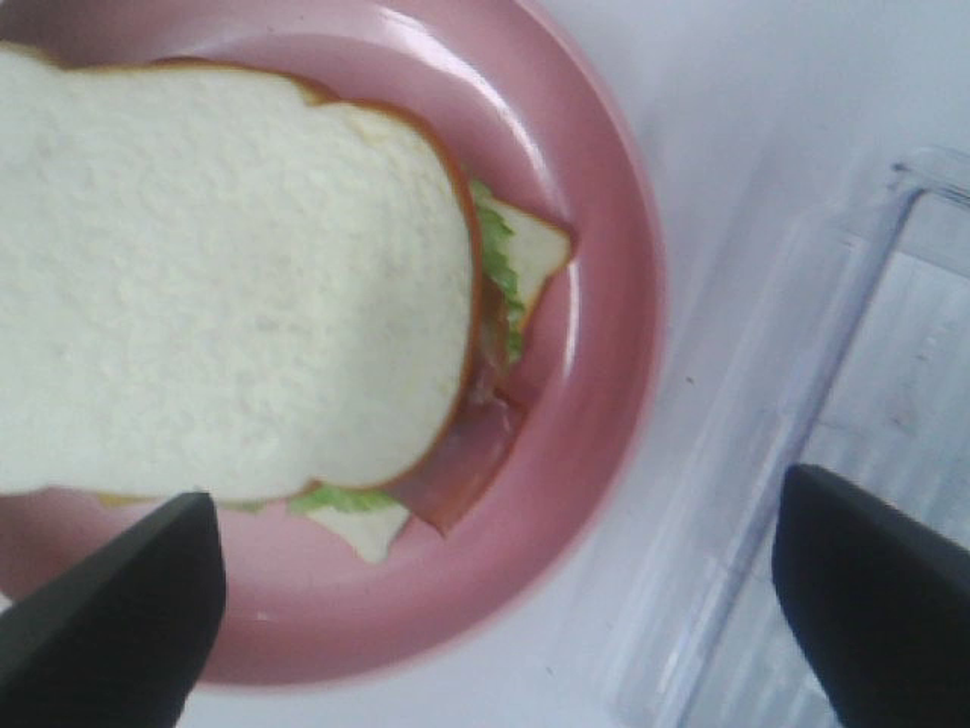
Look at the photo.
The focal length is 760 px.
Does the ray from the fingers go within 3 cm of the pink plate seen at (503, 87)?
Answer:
no
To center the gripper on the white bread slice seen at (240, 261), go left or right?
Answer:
left
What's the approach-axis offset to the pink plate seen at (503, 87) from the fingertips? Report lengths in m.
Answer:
0.123 m
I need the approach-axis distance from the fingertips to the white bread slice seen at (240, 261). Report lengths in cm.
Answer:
7.0 cm
